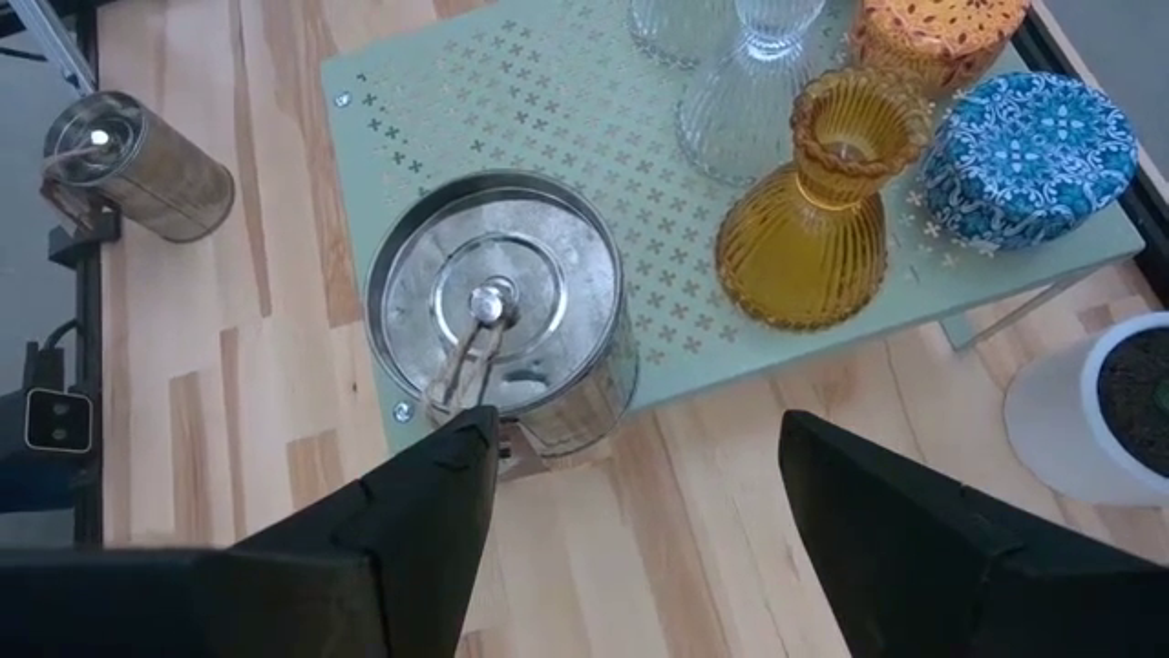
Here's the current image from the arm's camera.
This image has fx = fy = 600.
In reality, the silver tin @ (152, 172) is 0.066 m wide.
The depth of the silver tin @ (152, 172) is 0.408 m.
